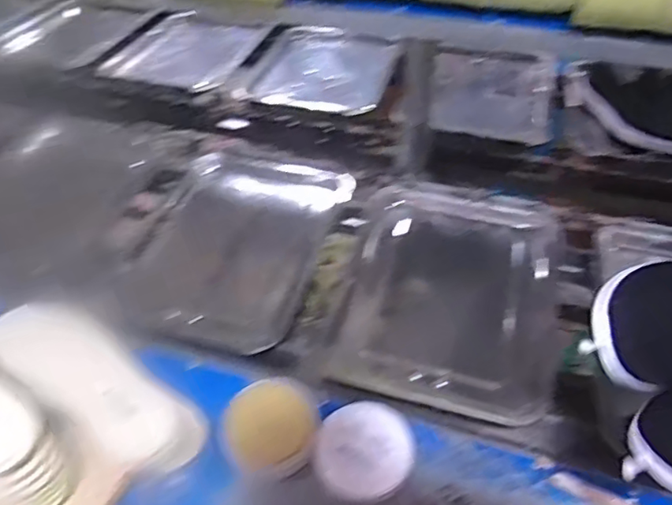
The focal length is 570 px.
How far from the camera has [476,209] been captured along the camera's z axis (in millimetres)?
835

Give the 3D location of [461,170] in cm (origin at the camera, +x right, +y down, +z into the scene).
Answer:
(22.3, -14.7, 102.3)

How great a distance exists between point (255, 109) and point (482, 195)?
477 mm

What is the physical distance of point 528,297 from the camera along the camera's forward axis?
2.437ft

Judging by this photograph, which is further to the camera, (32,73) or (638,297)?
(32,73)

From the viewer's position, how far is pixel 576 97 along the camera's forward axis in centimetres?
110.1

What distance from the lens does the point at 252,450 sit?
60.6 centimetres

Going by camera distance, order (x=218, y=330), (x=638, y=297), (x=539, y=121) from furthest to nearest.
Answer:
(x=539, y=121)
(x=218, y=330)
(x=638, y=297)

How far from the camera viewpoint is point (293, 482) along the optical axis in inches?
23.56

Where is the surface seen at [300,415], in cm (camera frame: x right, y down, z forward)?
(-3.9, 17.6, 61.8)

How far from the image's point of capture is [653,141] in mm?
952

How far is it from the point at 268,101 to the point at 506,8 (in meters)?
0.649

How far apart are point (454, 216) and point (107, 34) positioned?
3.693 ft

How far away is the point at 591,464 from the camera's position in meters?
0.605

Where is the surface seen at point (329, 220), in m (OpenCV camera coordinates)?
(-0.010, -0.048, 0.867)

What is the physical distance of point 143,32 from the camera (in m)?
1.352

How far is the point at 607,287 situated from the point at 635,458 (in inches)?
4.99

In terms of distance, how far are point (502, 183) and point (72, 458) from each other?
789mm

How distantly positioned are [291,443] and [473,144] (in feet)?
2.030

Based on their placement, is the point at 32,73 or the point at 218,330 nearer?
the point at 218,330

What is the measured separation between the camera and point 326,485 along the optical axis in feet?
1.950

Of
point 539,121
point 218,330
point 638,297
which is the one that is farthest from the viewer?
point 539,121
